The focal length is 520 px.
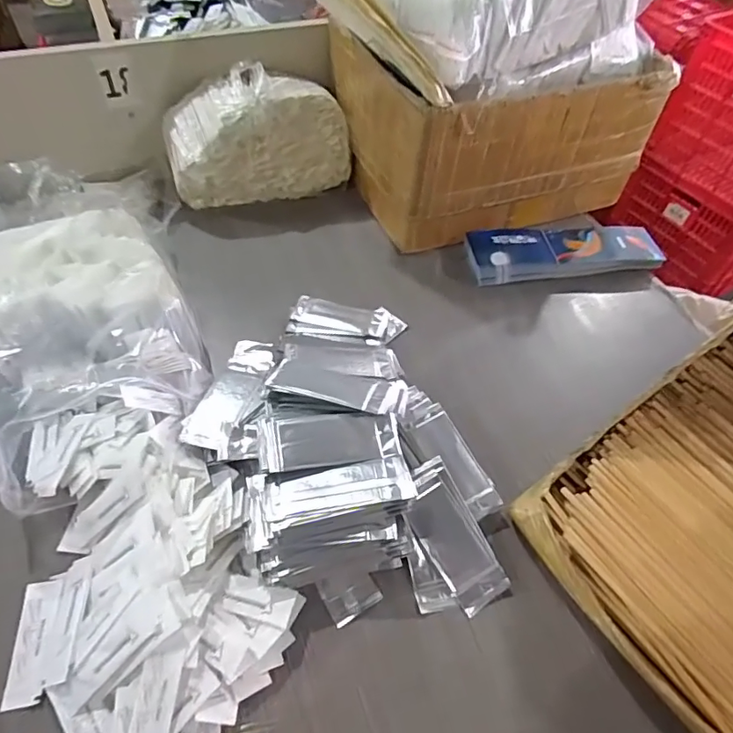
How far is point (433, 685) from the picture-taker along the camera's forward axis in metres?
0.42

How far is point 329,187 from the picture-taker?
32.61 inches

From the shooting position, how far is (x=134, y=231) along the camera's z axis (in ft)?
2.02

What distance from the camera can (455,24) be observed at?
58.0 cm

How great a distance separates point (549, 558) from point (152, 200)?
72.6 centimetres

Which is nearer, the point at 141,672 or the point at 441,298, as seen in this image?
the point at 141,672

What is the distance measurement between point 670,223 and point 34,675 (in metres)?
1.77

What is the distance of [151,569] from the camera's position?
1.378 ft

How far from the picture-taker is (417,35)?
2.065 feet

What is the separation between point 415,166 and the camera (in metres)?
0.64

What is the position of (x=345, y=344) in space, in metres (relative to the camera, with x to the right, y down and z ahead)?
(-0.025, -0.028, 0.635)

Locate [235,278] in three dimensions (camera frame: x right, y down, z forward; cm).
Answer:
(-17.9, -12.1, 70.9)

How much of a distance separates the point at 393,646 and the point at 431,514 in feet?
0.38

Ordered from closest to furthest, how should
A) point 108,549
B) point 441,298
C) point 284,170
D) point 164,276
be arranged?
1. point 108,549
2. point 164,276
3. point 441,298
4. point 284,170

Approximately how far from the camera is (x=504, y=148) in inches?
26.16

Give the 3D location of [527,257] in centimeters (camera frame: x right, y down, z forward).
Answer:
(22.5, -15.3, 71.9)

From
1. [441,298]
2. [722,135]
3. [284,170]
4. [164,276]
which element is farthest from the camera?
[722,135]

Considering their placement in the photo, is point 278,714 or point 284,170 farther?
point 284,170

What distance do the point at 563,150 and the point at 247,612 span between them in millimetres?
686

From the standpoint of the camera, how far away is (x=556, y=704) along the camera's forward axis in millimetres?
427

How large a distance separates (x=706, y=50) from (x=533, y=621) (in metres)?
1.48

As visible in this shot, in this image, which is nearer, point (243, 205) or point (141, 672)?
point (141, 672)

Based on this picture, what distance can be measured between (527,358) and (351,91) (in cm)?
46.0
